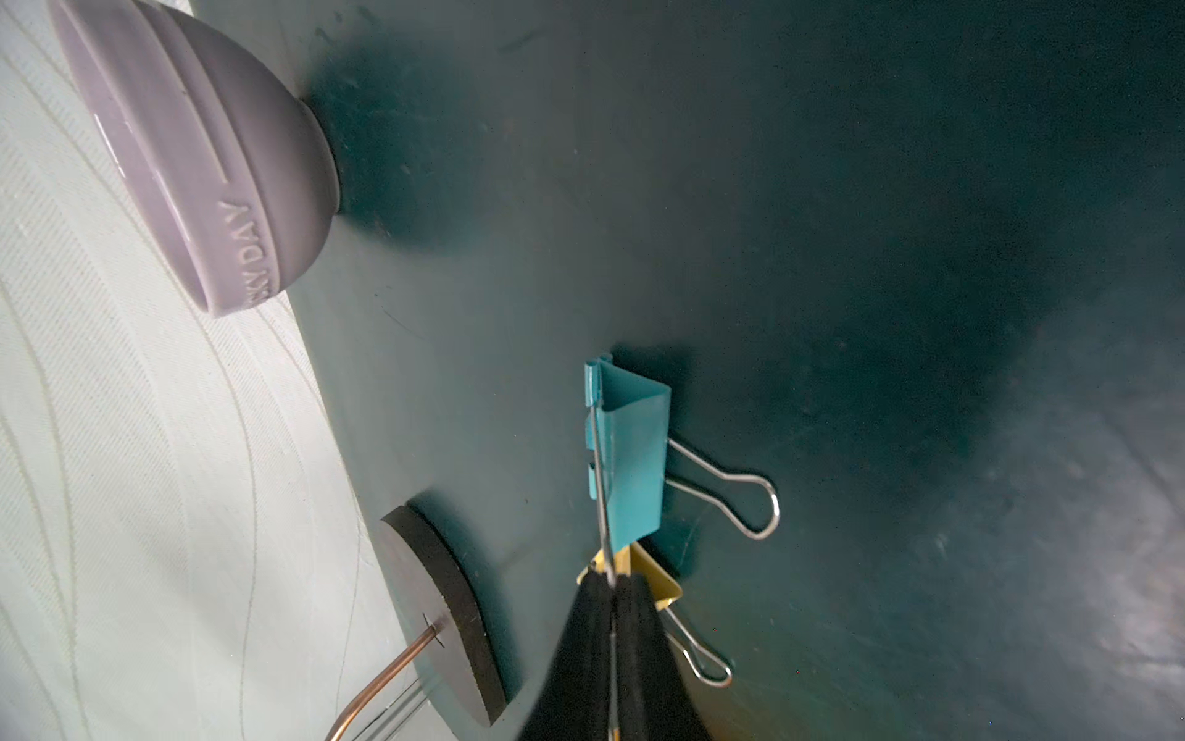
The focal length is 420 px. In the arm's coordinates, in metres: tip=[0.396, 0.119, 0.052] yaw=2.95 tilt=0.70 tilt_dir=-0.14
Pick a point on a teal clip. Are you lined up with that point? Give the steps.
Teal clip: pixel (632, 460)
Where the gripper would land, going straight down: (694, 493)
Error right in the image ≈ -0.013 m
Error up in the image ≈ 0.014 m
Image right, in the arm's axes = (cos(yaw), sin(yaw)) = (cos(2.95), sin(2.95)) = (-0.982, 0.190)
Image up, in the arm's axes = (-sin(yaw), cos(yaw)) = (-0.190, -0.982)
Move = error right * image right + error up * image up = -0.013 * (-0.982, 0.190) + 0.014 * (-0.190, -0.982) = (0.010, -0.016) m
New position = tip + move = (0.396, 0.119) + (0.010, -0.016) = (0.406, 0.103) m
Distance to move = sqrt(0.010^2 + (-0.016)^2) = 0.019 m
Lined up (within 0.02 m)? 0.019 < 0.02, so yes
